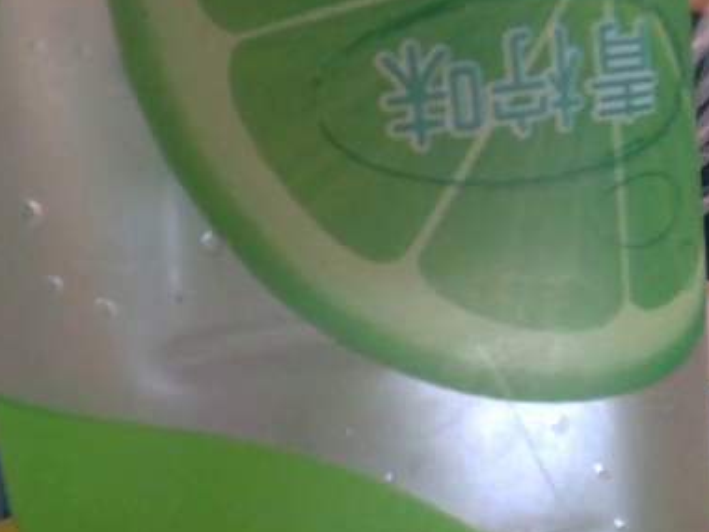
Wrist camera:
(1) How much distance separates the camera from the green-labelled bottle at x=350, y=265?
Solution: 50 millimetres
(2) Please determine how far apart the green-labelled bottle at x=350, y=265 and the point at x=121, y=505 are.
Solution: 23 millimetres
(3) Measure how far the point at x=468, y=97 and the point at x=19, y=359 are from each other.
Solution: 37 millimetres
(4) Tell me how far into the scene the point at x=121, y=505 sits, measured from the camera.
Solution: 51 millimetres
